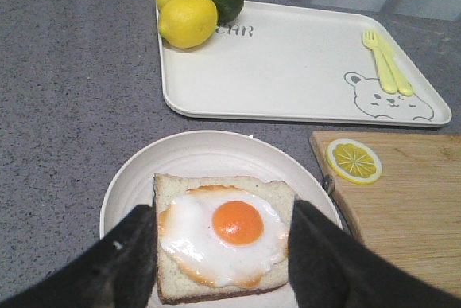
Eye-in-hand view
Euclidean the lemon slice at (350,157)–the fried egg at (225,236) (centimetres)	17.4
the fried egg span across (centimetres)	8.9
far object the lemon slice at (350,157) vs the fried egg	lemon slice
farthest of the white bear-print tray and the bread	white bear-print tray
